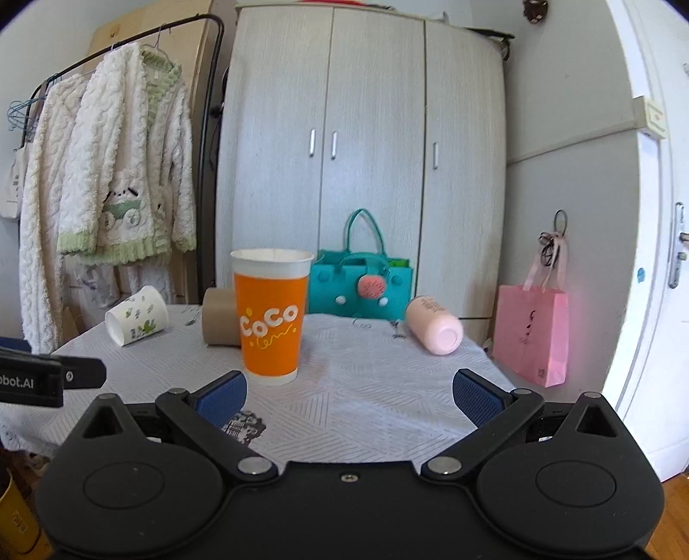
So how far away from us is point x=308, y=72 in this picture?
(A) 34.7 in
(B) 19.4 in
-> (A) 34.7 in
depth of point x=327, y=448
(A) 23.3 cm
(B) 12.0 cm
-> (A) 23.3 cm
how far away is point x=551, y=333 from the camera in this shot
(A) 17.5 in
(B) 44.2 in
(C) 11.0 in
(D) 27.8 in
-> (D) 27.8 in
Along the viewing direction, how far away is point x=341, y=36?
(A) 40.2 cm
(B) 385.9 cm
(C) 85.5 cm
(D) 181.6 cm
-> (C) 85.5 cm
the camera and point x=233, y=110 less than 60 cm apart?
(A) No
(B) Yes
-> (A) No
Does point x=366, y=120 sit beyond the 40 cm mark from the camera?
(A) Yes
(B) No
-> (A) Yes
